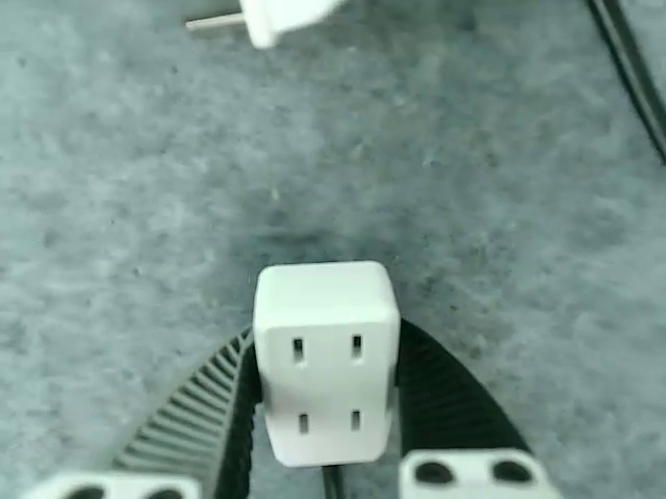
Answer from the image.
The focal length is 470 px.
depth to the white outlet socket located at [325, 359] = 9.8 cm
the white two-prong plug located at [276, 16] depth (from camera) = 8.9 cm
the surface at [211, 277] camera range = 11.8 cm
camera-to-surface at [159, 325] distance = 12.1 cm
